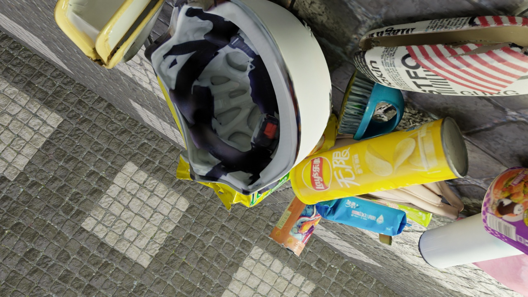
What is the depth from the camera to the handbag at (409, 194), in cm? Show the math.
Edge pixels: (332, 147), (462, 210)
Actual size across the view ~ 23.9 cm
Size in the image = sqrt((462 - 332)**2 + (210 - 147)**2) = 144 px
Focal length ~ 380 px
Depth = focal length * actual size / size in the image = 380 * 23.9 / 144 = 63.1 cm
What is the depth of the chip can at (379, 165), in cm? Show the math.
Edge pixels: (293, 189), (465, 144)
Actual size across the view ~ 22.6 cm
Size in the image = sqrt((465 - 293)**2 + (189 - 144)**2) = 178 px
Depth = focal length * actual size / size in the image = 380 * 22.6 / 178 = 48.2 cm
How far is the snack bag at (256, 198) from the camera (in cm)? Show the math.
Edge pixels: (175, 176), (338, 131)
Actual size across the view ~ 27.1 cm
Size in the image = sqrt((338 - 175)**2 + (176 - 131)**2) = 169 px
Depth = focal length * actual size / size in the image = 380 * 27.1 / 169 = 60.9 cm
